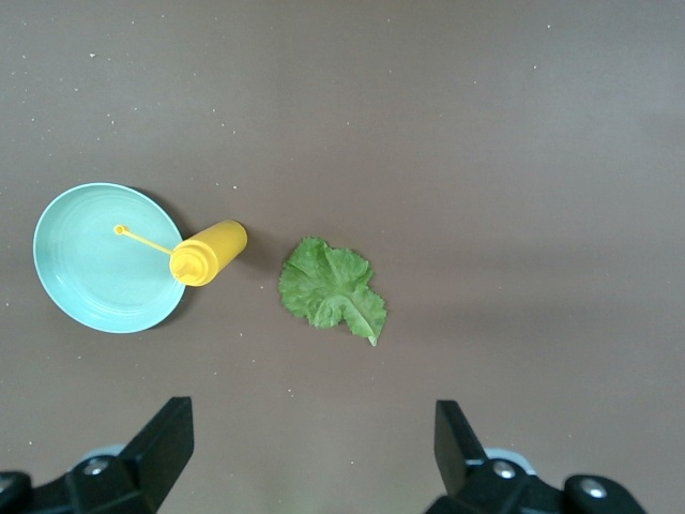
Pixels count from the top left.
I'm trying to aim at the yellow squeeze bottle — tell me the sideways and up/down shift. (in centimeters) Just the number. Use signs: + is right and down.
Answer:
(-12.6, -3.5)
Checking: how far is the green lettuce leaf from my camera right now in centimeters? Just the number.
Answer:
54.9
